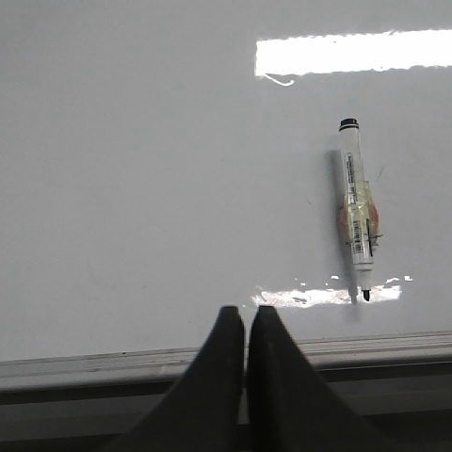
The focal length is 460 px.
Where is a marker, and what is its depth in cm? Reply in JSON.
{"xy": [358, 207], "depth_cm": 33.9}
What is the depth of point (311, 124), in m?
0.383
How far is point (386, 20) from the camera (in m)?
0.414
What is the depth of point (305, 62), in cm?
40.0
